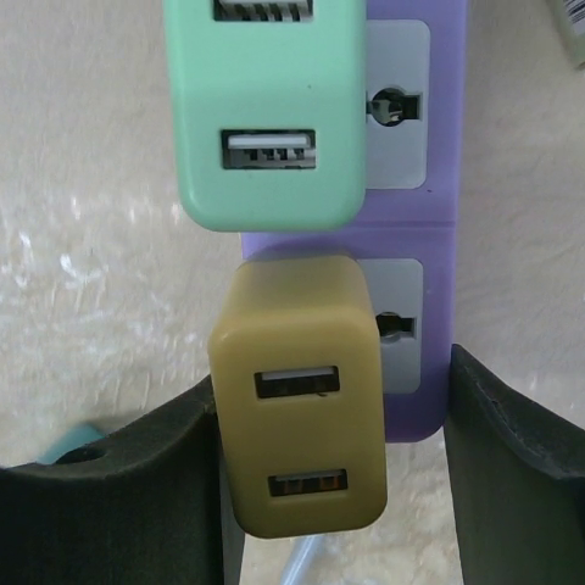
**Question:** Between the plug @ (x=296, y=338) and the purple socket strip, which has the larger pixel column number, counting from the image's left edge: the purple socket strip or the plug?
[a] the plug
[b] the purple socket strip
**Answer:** [b]

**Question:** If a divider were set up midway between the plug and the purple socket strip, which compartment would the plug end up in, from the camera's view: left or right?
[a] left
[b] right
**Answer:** [a]

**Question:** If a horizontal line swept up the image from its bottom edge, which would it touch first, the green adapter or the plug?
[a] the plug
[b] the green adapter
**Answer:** [a]

